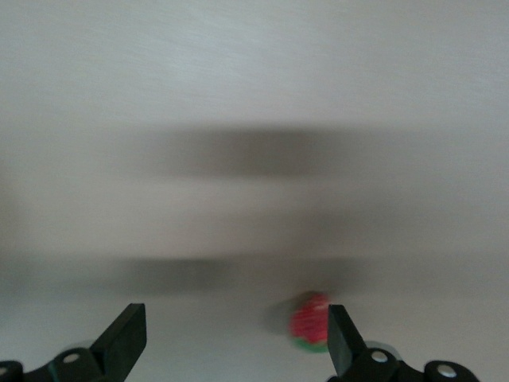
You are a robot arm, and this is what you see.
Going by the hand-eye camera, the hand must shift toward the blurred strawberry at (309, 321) down.
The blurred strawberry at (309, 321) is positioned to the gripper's right.
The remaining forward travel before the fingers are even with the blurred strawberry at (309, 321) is 0.039m.
